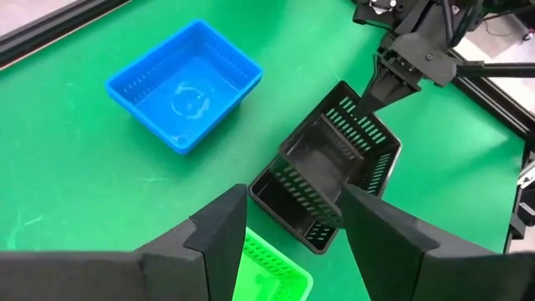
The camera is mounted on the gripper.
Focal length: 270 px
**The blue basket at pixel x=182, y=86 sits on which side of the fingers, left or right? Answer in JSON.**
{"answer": "left"}

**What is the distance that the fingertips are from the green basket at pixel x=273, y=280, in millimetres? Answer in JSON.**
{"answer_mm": 243}

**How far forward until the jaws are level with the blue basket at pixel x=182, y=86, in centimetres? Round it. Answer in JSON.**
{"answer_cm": 29}

